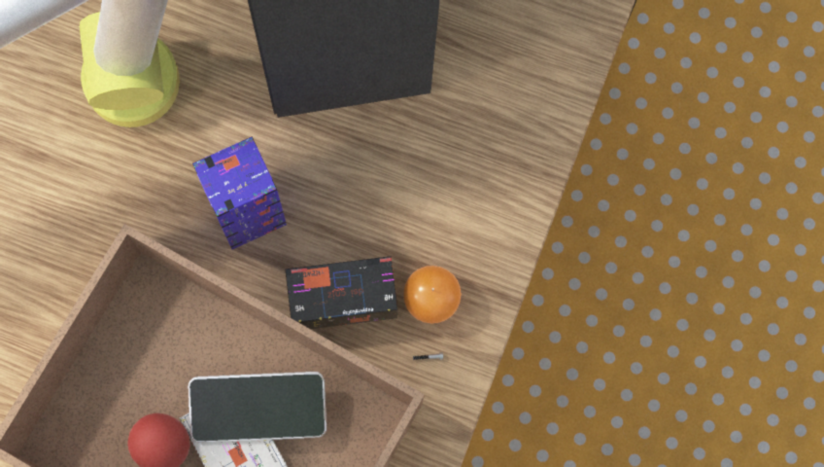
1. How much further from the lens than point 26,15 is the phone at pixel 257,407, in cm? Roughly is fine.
36
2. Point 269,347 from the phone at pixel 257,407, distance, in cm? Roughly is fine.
9
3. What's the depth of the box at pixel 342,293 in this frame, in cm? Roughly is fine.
205
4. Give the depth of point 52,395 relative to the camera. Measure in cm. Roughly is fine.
209
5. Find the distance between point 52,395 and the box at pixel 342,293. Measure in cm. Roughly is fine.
37
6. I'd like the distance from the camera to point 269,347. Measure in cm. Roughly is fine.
211
